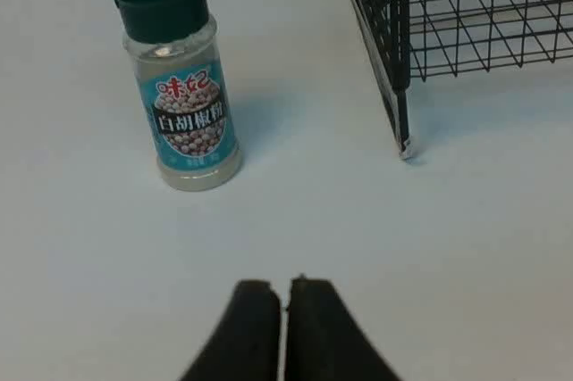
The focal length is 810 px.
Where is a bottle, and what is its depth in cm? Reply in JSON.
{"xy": [177, 70], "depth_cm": 32.1}
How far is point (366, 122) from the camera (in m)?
0.386
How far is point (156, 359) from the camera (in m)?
0.294
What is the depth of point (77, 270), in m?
0.332
